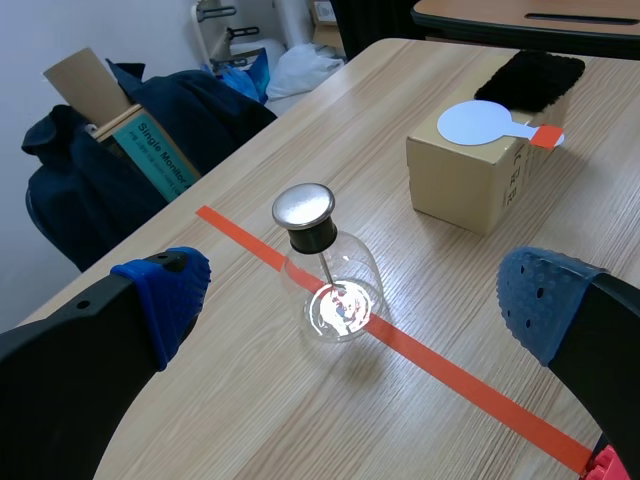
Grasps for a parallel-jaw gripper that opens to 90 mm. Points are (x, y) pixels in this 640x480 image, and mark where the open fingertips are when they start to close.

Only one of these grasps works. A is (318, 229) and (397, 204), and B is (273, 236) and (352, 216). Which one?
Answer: B

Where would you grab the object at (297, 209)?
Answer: [[272, 245], [352, 212]]

